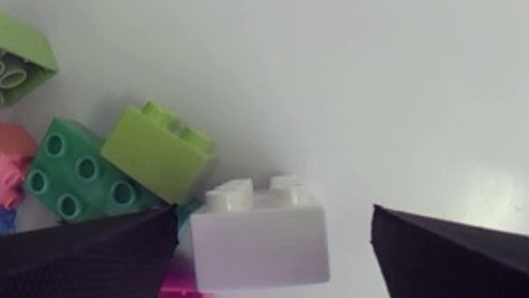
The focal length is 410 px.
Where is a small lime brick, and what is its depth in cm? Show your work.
Pixel: (157, 145)
Edges: (138, 181), (178, 120)
Apparent span = sqrt((178 - 138)^2 + (181 - 120)^2) = 73 px
Actual span: about 2.3 cm
Distance from the camera = focal length * actual span / apparent span = 410 * 2.3 / 73 = 12.9 cm
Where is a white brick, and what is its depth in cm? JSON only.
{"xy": [259, 240], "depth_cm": 9.3}
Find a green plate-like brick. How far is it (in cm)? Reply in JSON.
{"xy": [91, 173], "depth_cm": 13.1}
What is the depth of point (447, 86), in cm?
15.6
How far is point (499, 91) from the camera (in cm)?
15.6
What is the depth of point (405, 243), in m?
0.093
